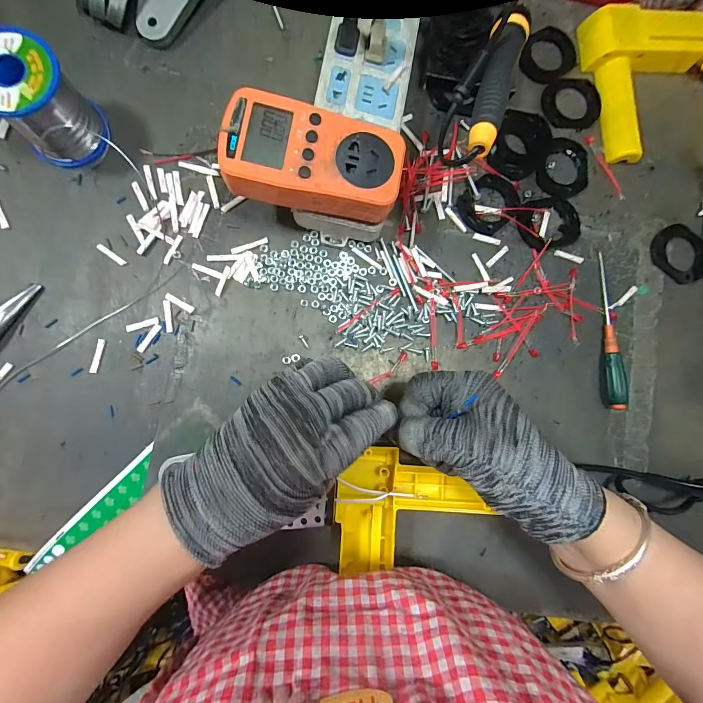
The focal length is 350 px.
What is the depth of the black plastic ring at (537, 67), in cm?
35.3
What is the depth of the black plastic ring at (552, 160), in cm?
34.3
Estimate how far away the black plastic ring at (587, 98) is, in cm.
35.3
